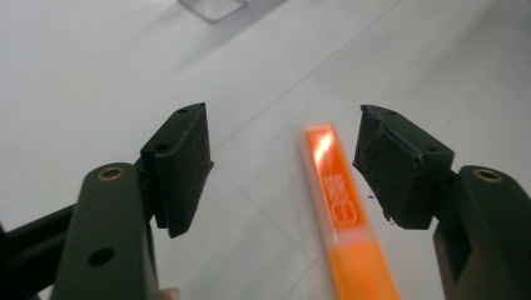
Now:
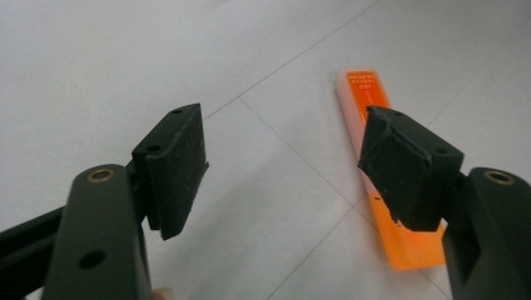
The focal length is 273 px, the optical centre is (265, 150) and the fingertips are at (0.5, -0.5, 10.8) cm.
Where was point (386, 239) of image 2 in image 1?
[339, 290]
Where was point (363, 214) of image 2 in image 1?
[322, 270]
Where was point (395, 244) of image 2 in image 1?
[345, 294]
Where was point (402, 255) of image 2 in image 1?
out of view
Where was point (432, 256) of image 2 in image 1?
out of view
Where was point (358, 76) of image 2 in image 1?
[316, 133]
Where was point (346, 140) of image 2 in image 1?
[306, 194]
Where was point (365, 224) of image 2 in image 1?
[324, 281]
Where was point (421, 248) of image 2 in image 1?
out of view
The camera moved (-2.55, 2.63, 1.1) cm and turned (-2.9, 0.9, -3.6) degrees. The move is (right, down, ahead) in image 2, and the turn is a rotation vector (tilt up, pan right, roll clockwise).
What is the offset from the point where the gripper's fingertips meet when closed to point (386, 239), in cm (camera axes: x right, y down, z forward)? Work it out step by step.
In image 1: (339, 290)
Lens distortion: small
With the camera's turn undone = (339, 290) rotated by (2.9, -0.9, 3.6) degrees = (324, 277)
Parallax in x = 324 - 386 = -62 px
Pixels from centre = 324 - 265 = 59 px
Depth = (focal length * move right - pixels from centre * move ahead) / parallax = (273 * (-2.55) - 59 * 1.1) / (-62) = (-696.15 - 64.9) / (-62) = -761.05 / (-62) = 12.3 cm
Right of the camera = (x - centre x) * depth / focal length = (386 - 265) * 12.3 / 273 = 5.5 cm
Down from the camera = (y - centre y) * depth / focal length = (239 - 150) * 12.3 / 273 = 4.0 cm
Offset = (right, down, depth) - fingertips = (5.5, 4.0, 12.3) - (0.5, -0.5, 10.8) = (5.0, 4.5, 1.5) cm
Between the fingers? no
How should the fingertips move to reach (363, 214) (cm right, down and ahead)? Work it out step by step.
In image 1: (322, 270)
Lens distortion: small
With the camera's turn undone = (322, 270) rotated by (2.9, -0.9, 3.6) degrees = (309, 257)
Parallax in x = 309 - 363 = -54 px
Pixels from centre = 309 - 265 = 44 px
Depth = (focal length * move right - pixels from centre * move ahead) / parallax = (273 * (-2.55) - 44 * 1.1) / (-54) = (-696.15 - 48.4) / (-54) = -744.55 / (-54) = 13.8 cm
Right of the camera = (x - centre x) * depth / focal length = (363 - 265) * 13.8 / 273 = 5.0 cm
Down from the camera = (y - centre y) * depth / focal length = (214 - 150) * 13.8 / 273 = 3.2 cm
Offset = (right, down, depth) - fingertips = (5.0, 3.2, 13.8) - (0.5, -0.5, 10.8) = (4.5, 3.7, 3.0) cm
Between the fingers? no
